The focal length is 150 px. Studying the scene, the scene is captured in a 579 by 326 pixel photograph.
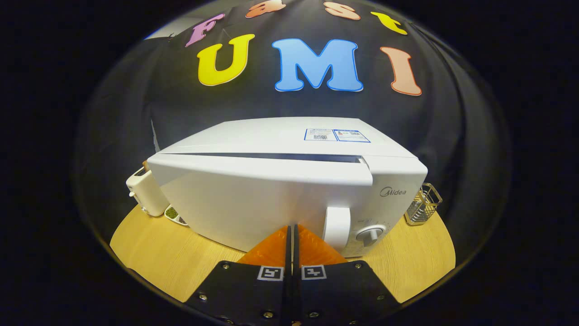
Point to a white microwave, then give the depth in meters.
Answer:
(289, 181), 0.116 meters

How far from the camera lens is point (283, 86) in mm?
478

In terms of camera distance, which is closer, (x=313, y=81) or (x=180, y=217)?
(x=180, y=217)

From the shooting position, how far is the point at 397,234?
257 millimetres

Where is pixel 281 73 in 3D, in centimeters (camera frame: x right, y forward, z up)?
(-4.5, 45.1, 41.3)

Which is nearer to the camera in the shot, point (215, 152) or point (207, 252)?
point (215, 152)

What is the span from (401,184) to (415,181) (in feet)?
0.061

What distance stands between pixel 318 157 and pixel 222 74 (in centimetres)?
65.8

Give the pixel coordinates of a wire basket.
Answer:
(423, 206)

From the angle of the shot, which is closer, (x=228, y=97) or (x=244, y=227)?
(x=244, y=227)

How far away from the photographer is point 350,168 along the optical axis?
116mm

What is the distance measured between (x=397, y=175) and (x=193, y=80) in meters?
0.858

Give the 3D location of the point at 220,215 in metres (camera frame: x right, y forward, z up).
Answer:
(-0.099, 0.175, -0.073)

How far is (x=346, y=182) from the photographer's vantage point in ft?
0.356

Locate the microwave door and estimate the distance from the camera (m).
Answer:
[253,199], 0.137 m

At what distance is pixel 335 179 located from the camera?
0.359 feet

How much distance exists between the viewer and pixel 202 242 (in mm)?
261

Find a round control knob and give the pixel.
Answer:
(370, 235)

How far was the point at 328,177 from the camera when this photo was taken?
11.0 cm

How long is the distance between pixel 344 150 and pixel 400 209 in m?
0.103

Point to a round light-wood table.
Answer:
(153,253)

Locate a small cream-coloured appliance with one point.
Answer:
(144,192)

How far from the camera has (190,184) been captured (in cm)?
15.0
